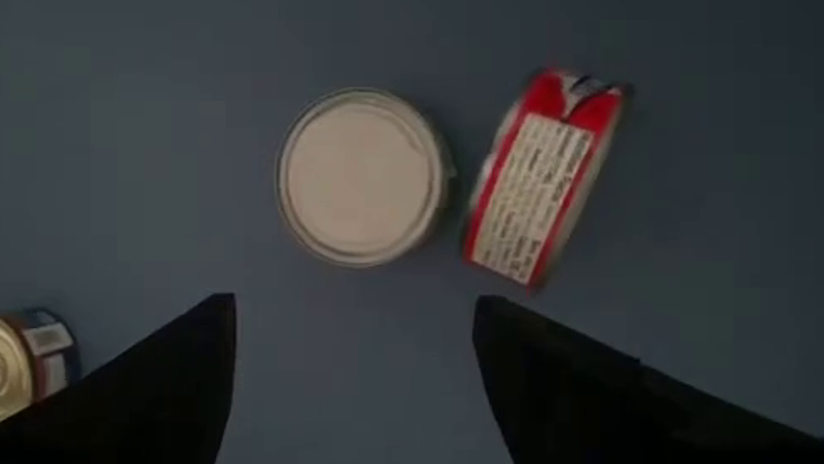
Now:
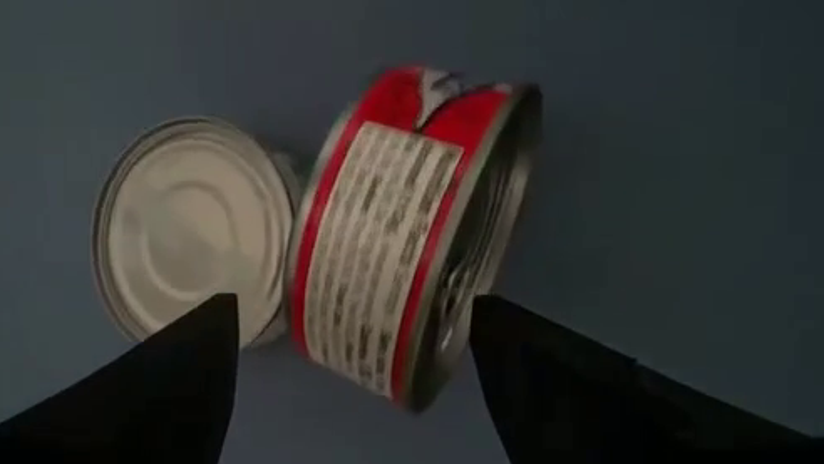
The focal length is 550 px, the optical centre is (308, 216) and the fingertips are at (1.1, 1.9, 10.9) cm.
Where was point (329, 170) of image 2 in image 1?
[505, 142]
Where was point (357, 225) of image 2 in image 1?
[525, 177]
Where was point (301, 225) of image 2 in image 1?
[484, 175]
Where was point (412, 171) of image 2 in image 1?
[561, 146]
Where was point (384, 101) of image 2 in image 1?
[541, 98]
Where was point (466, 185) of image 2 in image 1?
[596, 156]
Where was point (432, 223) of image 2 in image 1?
[574, 178]
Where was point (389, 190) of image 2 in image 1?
[546, 157]
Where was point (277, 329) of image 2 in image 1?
[424, 239]
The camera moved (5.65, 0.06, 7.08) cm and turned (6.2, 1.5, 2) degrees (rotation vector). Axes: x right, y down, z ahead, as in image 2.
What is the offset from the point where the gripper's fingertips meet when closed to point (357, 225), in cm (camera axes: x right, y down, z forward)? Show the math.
Match in image 1: (525, 177)
Lens distortion: small
Without the rotation = (525, 177) rotated by (-6.2, -1.5, -2) degrees = (508, 229)
Disparity in x = 508 - 357 = 151 px
Pixels from centre = 508 - 308 = 200 px
Depth = (focal length · move right - pixels from centre · move ahead) / disparity = (550 · 5.65 - 200 · 7.08) / 151 = (3107.5 - 1416) / 151 = 1691.5 / 151 = 11.2 cm
Right of the camera = (x - centre x) · depth / focal length = (357 - 308) · 11.2 / 550 = 1.0 cm
Down from the camera = (y - centre y) · depth / focal length = (225 - 216) · 11.2 / 550 = 0.2 cm
Offset = (right, down, depth) - fingertips = (1.0, 0.2, 11.2) - (1.1, 1.9, 10.9) = (-0.1, -1.7, 0.3) cm
Between the fingers? maybe
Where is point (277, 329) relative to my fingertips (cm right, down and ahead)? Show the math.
Match in image 1: (424, 239)
Lens distortion: small
Without the rotation = (424, 239) rotated by (-6.2, -1.5, -2) degrees = (412, 295)
Disparity in x = 412 - 277 = 135 px
Pixels from centre = 412 - 308 = 104 px
Depth = (focal length · move right - pixels from centre · move ahead) / disparity = (550 · 5.65 - 104 · 7.08) / 135 = (3107.5 - 736.32) / 135 = 2371.18 / 135 = 17.6 cm
Right of the camera = (x - centre x) · depth / focal length = (277 - 308) · 17.6 / 550 = -1.0 cm
Down from the camera = (y - centre y) · depth / focal length = (329 - 216) · 17.6 / 550 = 3.6 cm
Offset = (right, down, depth) - fingertips = (-1.0, 3.6, 17.6) - (1.1, 1.9, 10.9) = (-2.1, 1.7, 6.7) cm
Between the fingers? no
